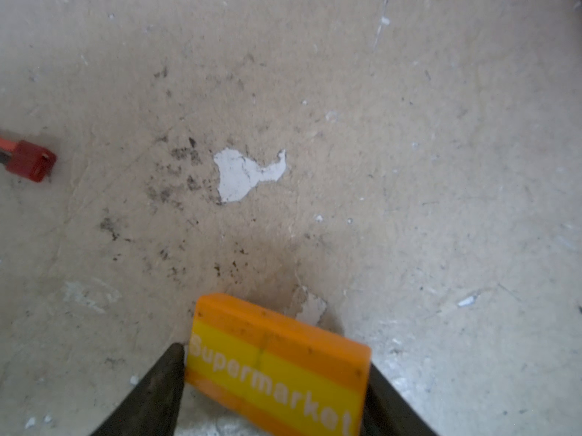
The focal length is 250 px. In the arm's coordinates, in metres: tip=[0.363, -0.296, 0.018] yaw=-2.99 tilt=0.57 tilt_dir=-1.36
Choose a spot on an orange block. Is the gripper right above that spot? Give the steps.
Orange block: at (283, 371)
Going straight down, the gripper lands at: (261, 362)
Error right in the image ~ 0.007 m
Error up in the image ~ 0.007 m (as if seen from straight overhead; perspective puts the point's pixel below the landing spot)
Image right, in the arm's axes = (cos(yaw), sin(yaw)) = (cos(-2.99), sin(-2.99)) = (-0.989, -0.151)
Image up, in the arm's axes = (-sin(yaw), cos(yaw)) = (0.151, -0.989)
Move = error right * image right + error up * image up = 0.007 * (-0.989, -0.151) + 0.007 * (0.151, -0.989) = (-0.006, -0.008) m
Goal = tip + move = (0.363, -0.296) + (-0.006, -0.008) = (0.357, -0.304) m
Distance to move = sqrt((-0.006)**2 + (-0.008)**2) = 0.010 m
Lined up (within 0.02 m)? 0.010 < 0.02, so yes
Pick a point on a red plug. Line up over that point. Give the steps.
Red plug: at (32, 162)
Going straight down, the gripper lands at: (261, 362)
Error right in the image ~ -0.091 m
Error up in the image ~ 0.073 m
Image right, in the arm's axes = (cos(yaw), sin(yaw)) = (cos(-2.99), sin(-2.99)) = (-0.989, -0.151)
Image up, in the arm's axes = (-sin(yaw), cos(yaw)) = (0.151, -0.989)
Move = error right * image right + error up * image up = -0.091 * (-0.989, -0.151) + 0.073 * (0.151, -0.989) = (0.101, -0.058) m
Goal = tip + move = (0.363, -0.296) + (0.101, -0.058) = (0.464, -0.354) m
Distance to move = sqrt(0.101**2 + (-0.058)**2) = 0.116 m
Lined up before moving (within 0.02 m)? 0.116 >= 0.02, so no
